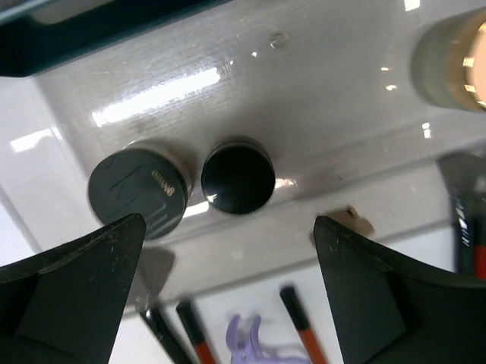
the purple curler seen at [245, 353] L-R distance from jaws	right: 1.1 centimetres
